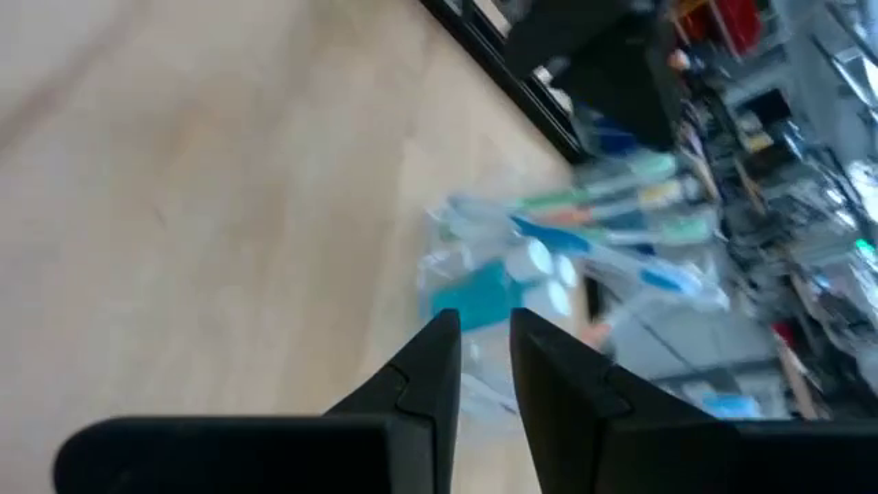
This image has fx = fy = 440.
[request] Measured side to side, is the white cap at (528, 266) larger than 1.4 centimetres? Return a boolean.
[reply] True
